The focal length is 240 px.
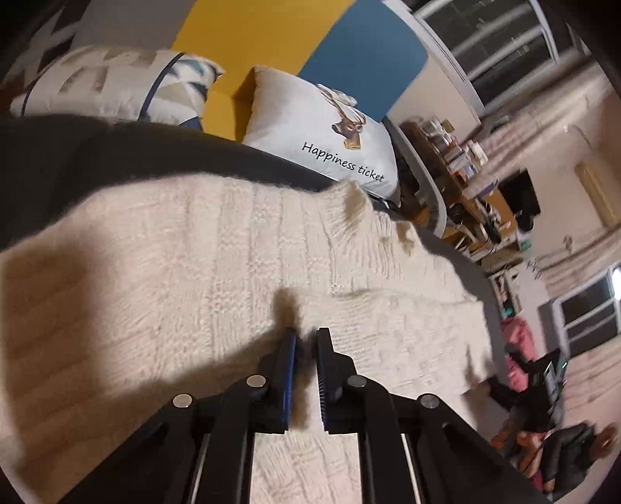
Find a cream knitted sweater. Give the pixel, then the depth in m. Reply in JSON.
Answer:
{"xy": [241, 248], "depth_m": 0.133}

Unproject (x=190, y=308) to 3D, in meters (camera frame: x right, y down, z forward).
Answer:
(-0.056, 0.018, 0.106)

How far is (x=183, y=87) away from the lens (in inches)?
12.26

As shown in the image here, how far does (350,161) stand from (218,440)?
25.34 inches

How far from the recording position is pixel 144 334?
0.087m

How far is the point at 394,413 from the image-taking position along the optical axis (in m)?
0.059

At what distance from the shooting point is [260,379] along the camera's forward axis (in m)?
0.078

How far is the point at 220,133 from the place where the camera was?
1.486ft

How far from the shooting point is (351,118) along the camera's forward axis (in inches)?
22.15

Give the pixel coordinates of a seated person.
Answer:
[571, 454]

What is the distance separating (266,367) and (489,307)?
651mm

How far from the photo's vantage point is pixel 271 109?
1.503 ft

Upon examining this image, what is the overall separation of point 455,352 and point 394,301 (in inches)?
5.13

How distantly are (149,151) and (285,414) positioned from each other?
19.4 cm

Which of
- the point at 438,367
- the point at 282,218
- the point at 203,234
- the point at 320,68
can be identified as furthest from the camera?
the point at 320,68

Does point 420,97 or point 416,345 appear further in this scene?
point 420,97

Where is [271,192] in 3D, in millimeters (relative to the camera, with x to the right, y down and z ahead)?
(-23, -54, 158)

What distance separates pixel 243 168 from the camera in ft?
0.628

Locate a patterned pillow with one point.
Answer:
(115,85)

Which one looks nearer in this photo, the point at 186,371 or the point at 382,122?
the point at 186,371
